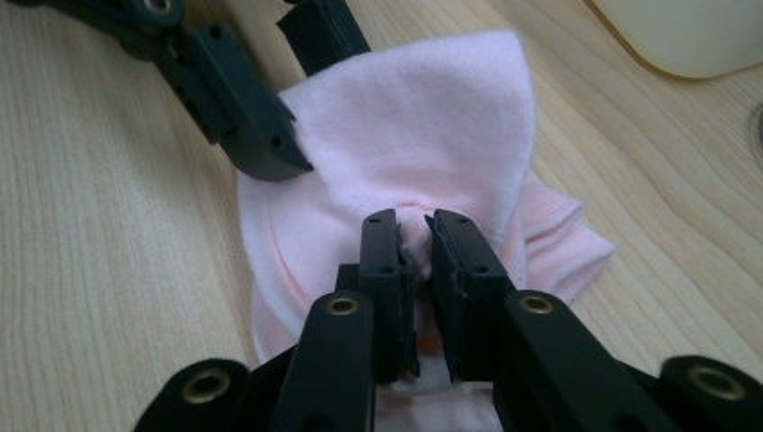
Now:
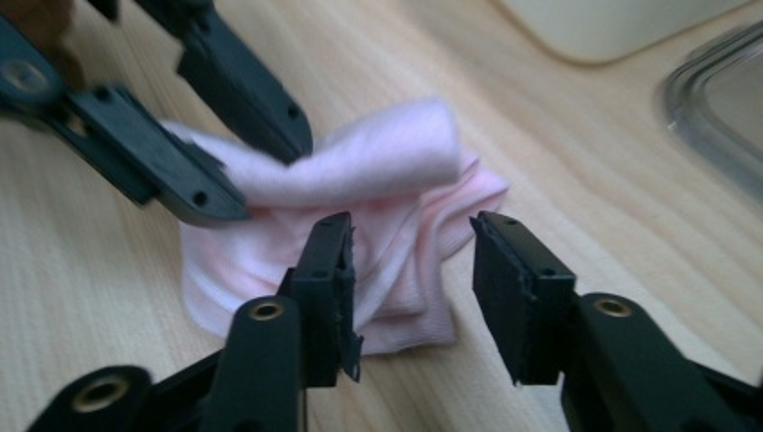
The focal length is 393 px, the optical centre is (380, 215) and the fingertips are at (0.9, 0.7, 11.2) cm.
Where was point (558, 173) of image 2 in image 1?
[643, 191]
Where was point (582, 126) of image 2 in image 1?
[670, 144]
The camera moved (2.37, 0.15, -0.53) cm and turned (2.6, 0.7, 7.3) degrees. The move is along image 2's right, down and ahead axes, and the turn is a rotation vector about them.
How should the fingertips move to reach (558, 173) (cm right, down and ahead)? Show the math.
In image 1: (643, 191)
Lens distortion: small
Corrected for the turn = (643, 191) rotated by (-2.6, -0.7, -7.3) degrees = (631, 176)
Shift in x = 631 - 558 = 73 px
Pixels from centre = 631 - 380 = 251 px
Depth = (focal length × move right - pixels from centre × move ahead) / shift = (393 × 2.37 - 251 × (-0.53)) / 73 = (931.41 - (-133.03)) / 73 = 1064.44 / 73 = 14.6 cm
Right of the camera = (x - centre x) × depth / focal length = (558 - 380) × 14.6 / 393 = 6.6 cm
Down from the camera = (y - centre y) × depth / focal length = (173 - 215) × 14.6 / 393 = -1.6 cm
Offset = (right, down, depth) - fingertips = (6.6, -1.6, 14.6) - (0.9, 0.7, 11.2) = (5.7, -2.3, 3.4) cm
Would closing now pinch that exact spot? no
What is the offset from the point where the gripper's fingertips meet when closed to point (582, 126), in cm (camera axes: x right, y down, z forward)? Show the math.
In image 1: (670, 144)
Lens distortion: small
Corrected for the turn = (670, 144) rotated by (-2.6, -0.7, -7.3) degrees = (650, 128)
Shift in x = 650 - 582 = 68 px
Pixels from centre = 650 - 380 = 270 px
Depth = (focal length × move right - pixels from centre × move ahead) / shift = (393 × 2.37 - 270 × (-0.53)) / 68 = (931.41 - (-143.1)) / 68 = 1074.51 / 68 = 15.8 cm
Right of the camera = (x - centre x) × depth / focal length = (582 - 380) × 15.8 / 393 = 8.1 cm
Down from the camera = (y - centre y) × depth / focal length = (126 - 215) × 15.8 / 393 = -3.6 cm
Offset = (right, down, depth) - fingertips = (8.1, -3.6, 15.8) - (0.9, 0.7, 11.2) = (7.2, -4.3, 4.6) cm
Would closing now pinch that exact spot? no
